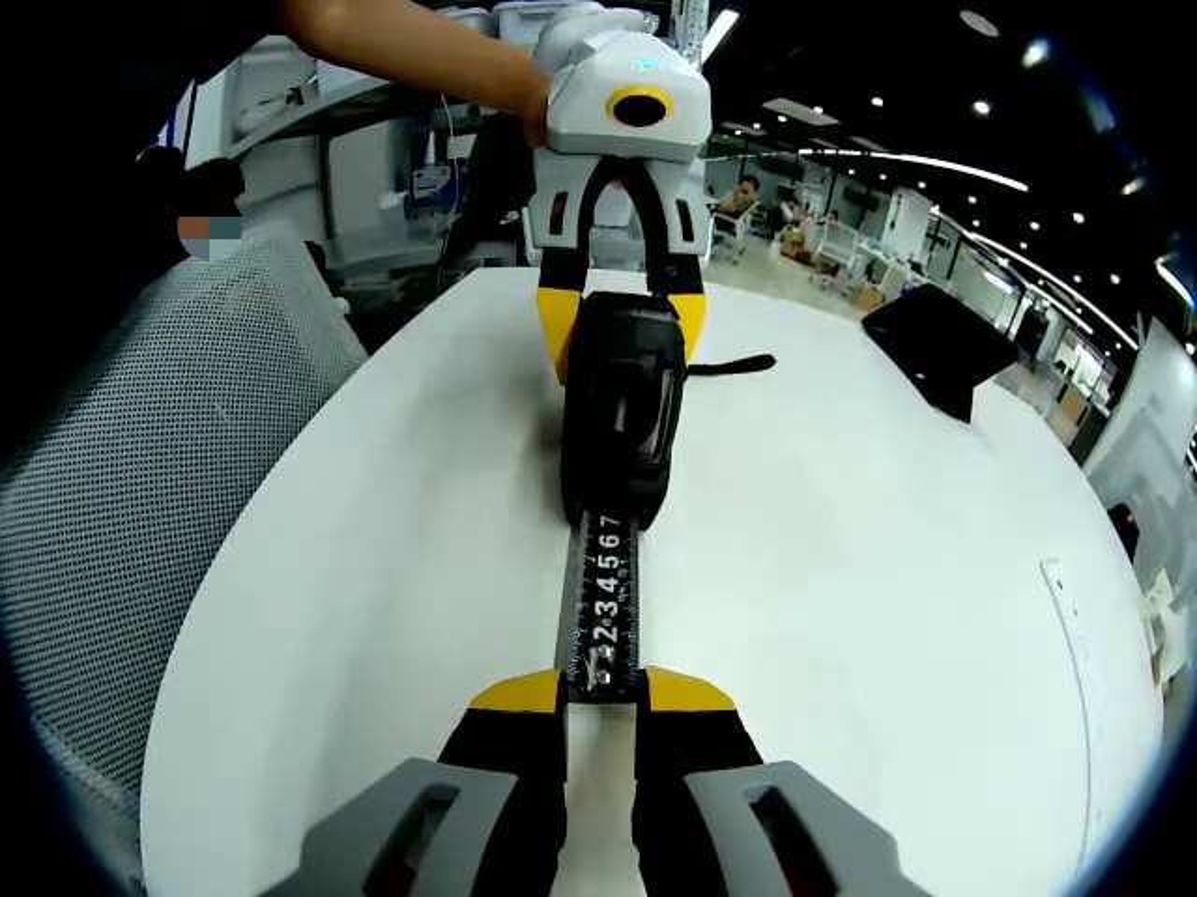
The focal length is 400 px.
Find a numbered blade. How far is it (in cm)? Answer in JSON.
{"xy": [605, 645], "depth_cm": 12.2}
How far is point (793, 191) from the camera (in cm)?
358.0
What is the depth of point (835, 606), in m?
0.151
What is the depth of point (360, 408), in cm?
22.4
